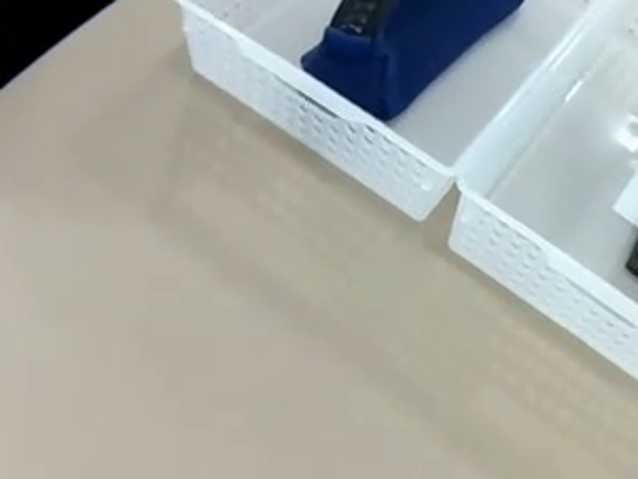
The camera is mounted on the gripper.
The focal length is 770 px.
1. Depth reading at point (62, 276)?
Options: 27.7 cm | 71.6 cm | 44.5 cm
44.5 cm
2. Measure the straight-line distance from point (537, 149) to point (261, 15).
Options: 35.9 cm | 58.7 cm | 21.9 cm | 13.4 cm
21.9 cm
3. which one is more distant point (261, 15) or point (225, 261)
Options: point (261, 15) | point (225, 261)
point (261, 15)
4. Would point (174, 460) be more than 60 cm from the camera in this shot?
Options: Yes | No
No
